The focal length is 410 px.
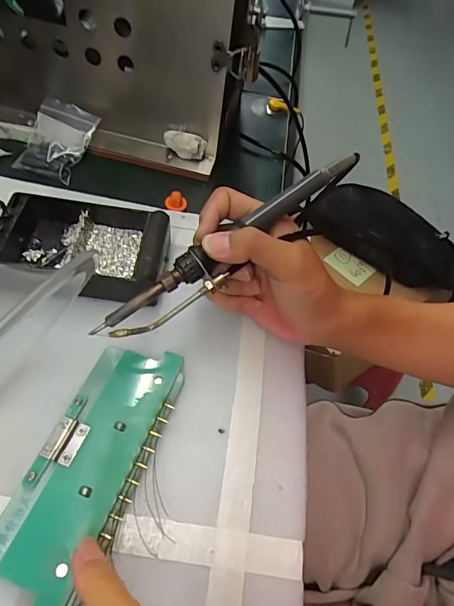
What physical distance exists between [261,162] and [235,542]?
0.372 meters

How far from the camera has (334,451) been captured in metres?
0.373

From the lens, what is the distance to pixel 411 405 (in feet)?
1.495

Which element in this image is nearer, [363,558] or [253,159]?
[363,558]

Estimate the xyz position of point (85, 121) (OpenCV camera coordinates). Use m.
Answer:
(-0.140, -0.180, 0.404)

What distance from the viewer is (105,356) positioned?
0.285m

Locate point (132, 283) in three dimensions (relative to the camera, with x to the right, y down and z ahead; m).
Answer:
(-0.069, -0.014, 0.297)

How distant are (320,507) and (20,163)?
42.4 centimetres

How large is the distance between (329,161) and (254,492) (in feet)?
5.060

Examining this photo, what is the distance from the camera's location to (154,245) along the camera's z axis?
1.002 feet

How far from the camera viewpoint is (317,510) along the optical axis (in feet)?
1.173

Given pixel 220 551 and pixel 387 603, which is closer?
pixel 220 551

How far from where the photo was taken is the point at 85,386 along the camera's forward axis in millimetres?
267

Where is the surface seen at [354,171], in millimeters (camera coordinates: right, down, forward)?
(538, -553, 1718)

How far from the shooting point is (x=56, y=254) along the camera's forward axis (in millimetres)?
323

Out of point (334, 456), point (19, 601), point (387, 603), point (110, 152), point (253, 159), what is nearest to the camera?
point (19, 601)

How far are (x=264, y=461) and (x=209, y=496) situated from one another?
0.136 feet

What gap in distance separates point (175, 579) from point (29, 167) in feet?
1.196

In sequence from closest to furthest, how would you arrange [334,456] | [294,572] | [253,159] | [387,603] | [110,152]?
[294,572], [387,603], [334,456], [110,152], [253,159]

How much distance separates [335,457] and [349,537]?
6.4 centimetres

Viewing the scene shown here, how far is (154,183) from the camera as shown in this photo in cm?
43.8

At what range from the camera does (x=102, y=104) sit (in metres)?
0.404

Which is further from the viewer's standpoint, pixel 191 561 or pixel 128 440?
pixel 128 440
